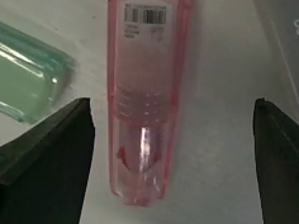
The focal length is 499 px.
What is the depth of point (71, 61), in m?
0.18
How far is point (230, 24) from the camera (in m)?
0.17
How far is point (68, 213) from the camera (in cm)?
12.2
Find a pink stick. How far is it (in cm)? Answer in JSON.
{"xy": [145, 87], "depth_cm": 16.5}
